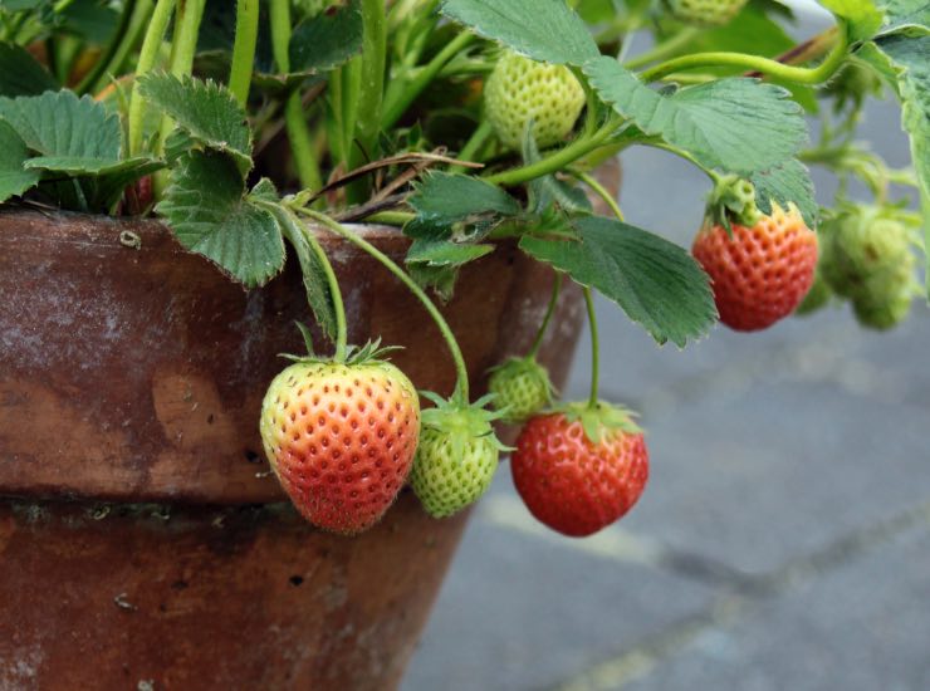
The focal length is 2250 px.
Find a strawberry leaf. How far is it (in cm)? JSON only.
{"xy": [913, 98], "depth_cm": 44.5}
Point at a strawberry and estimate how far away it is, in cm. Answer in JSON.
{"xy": [341, 437], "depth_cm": 48.3}
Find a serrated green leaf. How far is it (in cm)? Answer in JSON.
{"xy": [710, 117], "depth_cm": 45.5}
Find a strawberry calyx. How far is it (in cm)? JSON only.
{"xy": [346, 357], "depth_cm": 49.1}
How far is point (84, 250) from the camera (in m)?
0.49
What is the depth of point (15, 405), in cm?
49.8
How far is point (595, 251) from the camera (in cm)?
50.6
